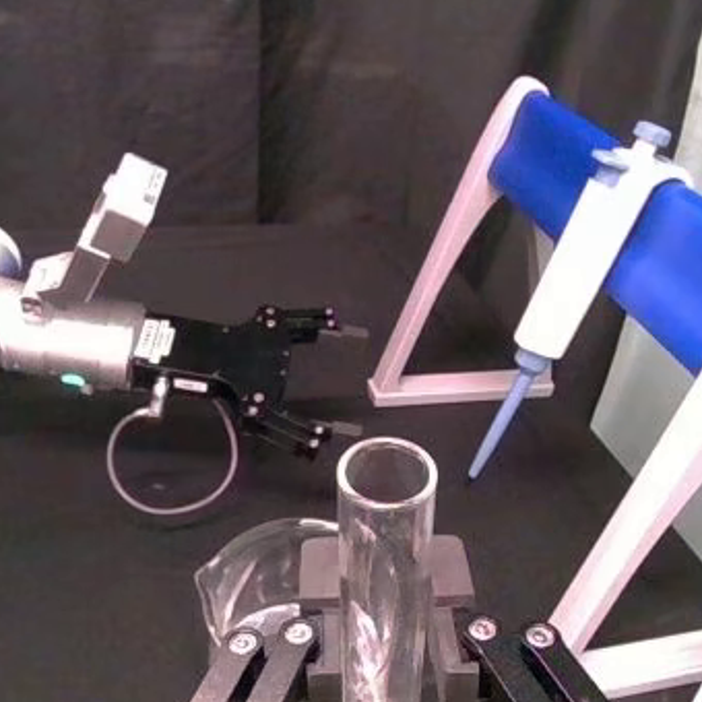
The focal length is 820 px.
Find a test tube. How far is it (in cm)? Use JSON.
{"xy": [385, 475], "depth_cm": 14.4}
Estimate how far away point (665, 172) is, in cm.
42.4
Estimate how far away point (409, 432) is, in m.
0.659
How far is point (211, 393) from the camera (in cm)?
51.9
